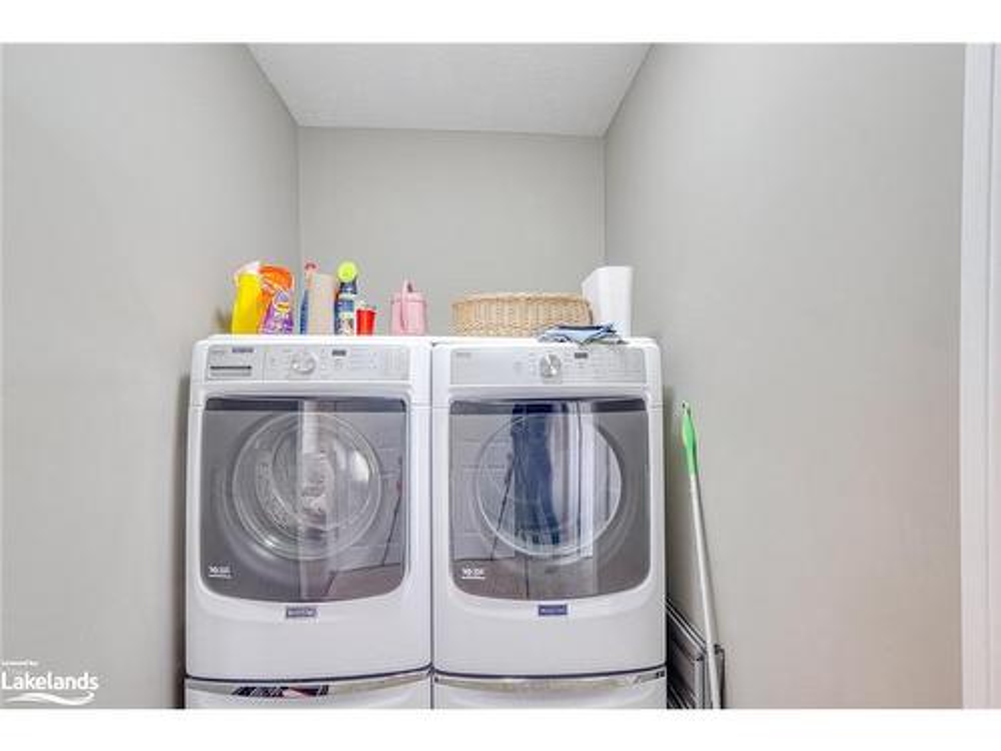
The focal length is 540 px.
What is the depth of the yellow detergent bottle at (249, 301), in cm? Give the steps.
Opposite edges: (252, 270), (244, 334)
Actual span ≈ 18.3 cm
Apparent span = √((252 − 244)² + (334 − 270)²) = 64 px
Distance = focal length × actual span / apparent span = 540 × 18.3 / 64 = 154.4 cm
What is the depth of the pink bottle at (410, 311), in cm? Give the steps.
Opposite edges: (408, 280), (408, 335)
Actual span ≈ 18.7 cm
Apparent span = 335 − 280 = 55 px
Distance = focal length × actual span / apparent span = 540 × 18.7 / 55 = 183.6 cm
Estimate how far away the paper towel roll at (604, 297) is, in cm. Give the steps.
Opposite edges: (623, 265), (623, 337)
Actual span ≈ 22.3 cm
Apparent span = 337 − 265 = 72 px
Distance = focal length × actual span / apparent span = 540 × 22.3 / 72 = 167.2 cm
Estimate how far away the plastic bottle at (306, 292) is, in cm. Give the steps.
Opposite edges: (310, 260), (303, 334)
Actual span ≈ 23.6 cm
Apparent span = √((310 − 303)² + (334 − 260)²) = 74 px
Distance = focal length × actual span / apparent span = 540 × 23.6 / 74 = 172.2 cm
